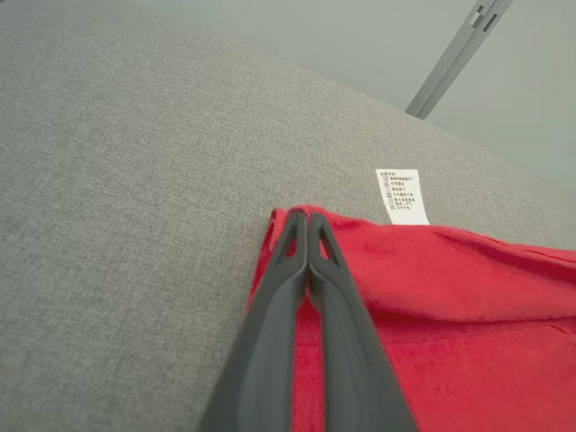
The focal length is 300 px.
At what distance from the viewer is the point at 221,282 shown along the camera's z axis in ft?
0.476

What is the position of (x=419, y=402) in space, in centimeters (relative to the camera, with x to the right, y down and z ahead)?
(6.1, 8.6, 13.3)

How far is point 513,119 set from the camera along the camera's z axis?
0.665 metres

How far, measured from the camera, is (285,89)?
0.286m

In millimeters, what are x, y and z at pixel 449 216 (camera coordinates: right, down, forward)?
(133, 0, 234)

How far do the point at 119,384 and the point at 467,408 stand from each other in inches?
6.16

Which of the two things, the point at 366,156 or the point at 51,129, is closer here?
the point at 51,129

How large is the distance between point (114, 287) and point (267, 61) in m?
0.287

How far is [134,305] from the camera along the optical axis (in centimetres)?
12.8

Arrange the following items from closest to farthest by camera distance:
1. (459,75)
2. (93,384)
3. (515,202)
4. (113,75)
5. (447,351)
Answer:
(93,384) → (447,351) → (113,75) → (515,202) → (459,75)

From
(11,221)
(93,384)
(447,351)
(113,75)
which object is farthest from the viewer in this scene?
(113,75)

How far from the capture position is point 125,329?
12.2 centimetres

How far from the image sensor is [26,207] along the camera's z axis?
0.137 metres

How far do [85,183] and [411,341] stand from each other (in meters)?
0.188

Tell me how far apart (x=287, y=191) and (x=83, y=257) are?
0.379 feet

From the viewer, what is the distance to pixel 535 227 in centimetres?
27.0

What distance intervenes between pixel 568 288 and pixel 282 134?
22.3cm

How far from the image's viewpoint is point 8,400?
3.90 inches

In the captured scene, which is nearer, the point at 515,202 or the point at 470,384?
the point at 470,384

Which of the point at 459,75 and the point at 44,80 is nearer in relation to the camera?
the point at 44,80

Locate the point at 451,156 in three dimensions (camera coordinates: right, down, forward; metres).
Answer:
(0.182, -0.066, 0.313)

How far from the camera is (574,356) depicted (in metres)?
0.173
